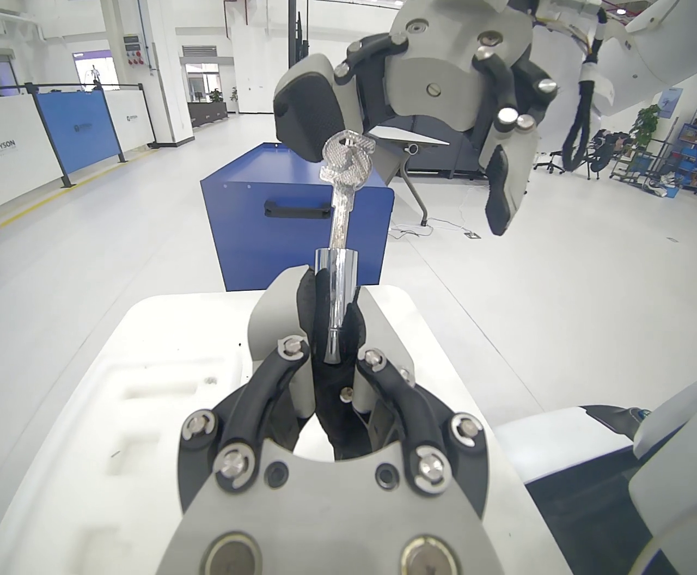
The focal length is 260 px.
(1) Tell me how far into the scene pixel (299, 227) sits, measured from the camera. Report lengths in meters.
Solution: 0.58
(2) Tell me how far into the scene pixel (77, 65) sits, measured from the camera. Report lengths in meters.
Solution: 3.83
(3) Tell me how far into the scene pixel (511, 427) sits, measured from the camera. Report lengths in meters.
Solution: 0.63
